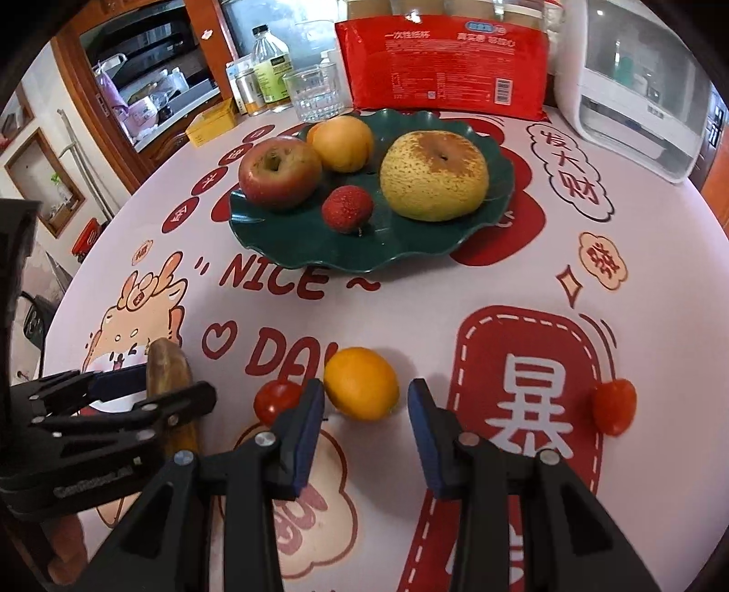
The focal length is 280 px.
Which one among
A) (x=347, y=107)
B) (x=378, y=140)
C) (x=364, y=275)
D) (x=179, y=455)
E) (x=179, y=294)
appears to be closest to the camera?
(x=179, y=455)

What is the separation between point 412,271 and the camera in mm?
173

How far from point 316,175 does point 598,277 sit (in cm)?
22.5

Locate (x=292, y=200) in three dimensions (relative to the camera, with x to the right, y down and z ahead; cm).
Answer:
(-5.6, -8.6, 19.4)

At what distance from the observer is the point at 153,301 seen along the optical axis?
0.205 m

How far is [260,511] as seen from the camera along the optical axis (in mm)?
50

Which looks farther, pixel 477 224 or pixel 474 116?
pixel 474 116

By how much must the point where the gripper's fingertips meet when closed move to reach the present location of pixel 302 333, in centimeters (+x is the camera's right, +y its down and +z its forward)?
(-3.9, -2.5, 3.4)

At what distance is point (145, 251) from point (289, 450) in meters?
0.327

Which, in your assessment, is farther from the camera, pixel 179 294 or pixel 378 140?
pixel 378 140

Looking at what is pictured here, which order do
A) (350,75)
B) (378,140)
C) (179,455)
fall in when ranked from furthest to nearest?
(350,75), (378,140), (179,455)

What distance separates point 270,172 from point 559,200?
243 mm

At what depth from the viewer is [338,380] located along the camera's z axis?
0.118 meters

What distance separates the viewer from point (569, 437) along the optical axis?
10.6 centimetres

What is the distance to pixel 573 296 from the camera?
14.4 centimetres

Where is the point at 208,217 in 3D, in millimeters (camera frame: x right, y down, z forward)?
(-169, -103, 252)

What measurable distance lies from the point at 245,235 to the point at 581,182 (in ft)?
1.051

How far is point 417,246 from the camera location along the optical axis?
164 mm

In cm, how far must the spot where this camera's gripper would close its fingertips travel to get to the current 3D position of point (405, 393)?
2.1

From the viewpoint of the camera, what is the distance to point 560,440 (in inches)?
4.21

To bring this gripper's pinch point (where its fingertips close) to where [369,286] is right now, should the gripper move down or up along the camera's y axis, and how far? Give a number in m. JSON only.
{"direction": "up", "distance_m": 0.053}

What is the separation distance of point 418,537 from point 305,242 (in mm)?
191

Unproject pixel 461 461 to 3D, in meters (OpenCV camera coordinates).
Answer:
(0.028, 0.044, 0.071)

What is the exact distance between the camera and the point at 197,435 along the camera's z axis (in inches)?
5.39

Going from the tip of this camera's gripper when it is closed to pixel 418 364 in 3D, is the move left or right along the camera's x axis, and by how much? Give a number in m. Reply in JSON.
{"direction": "right", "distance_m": 0.026}

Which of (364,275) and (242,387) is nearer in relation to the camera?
(242,387)

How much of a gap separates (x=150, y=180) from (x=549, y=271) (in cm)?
67.9
